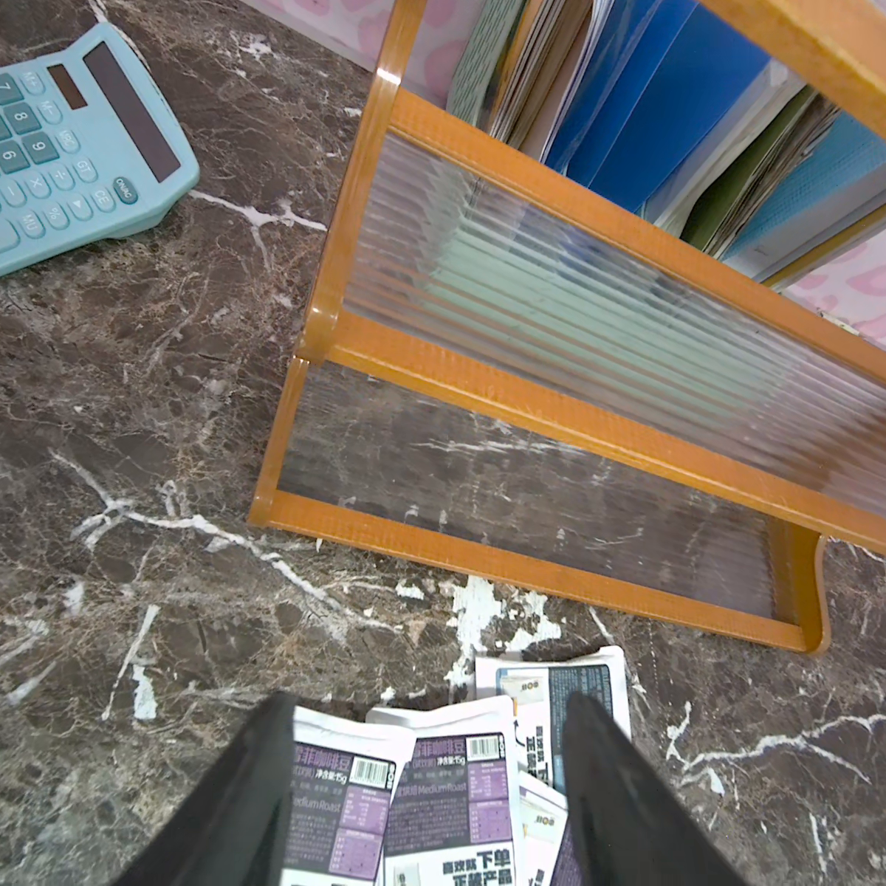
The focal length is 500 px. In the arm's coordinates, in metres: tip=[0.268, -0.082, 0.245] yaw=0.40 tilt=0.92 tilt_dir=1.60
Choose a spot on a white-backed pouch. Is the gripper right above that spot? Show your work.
White-backed pouch: pixel (455, 814)
Going straight down, the gripper lands at: (261, 672)
Error right in the picture ~ 0.120 m
Error up in the picture ~ -0.076 m
Picture right, in the arm's axes = (cos(yaw), sin(yaw)) = (cos(0.40), sin(0.40)) = (0.921, 0.389)
Picture up, in the arm's axes = (-sin(yaw), cos(yaw)) = (-0.389, 0.921)
Move = error right * picture right + error up * picture up = 0.120 * (0.921, 0.389) + (-0.076) * (-0.389, 0.921) = (0.140, -0.023) m
New position = tip + move = (0.268, -0.082) + (0.140, -0.023) = (0.408, -0.105) m
Length of the move = sqrt(0.140**2 + (-0.023)**2) = 0.142 m
Lined up (within 0.02 m)? 0.142 >= 0.02, so no
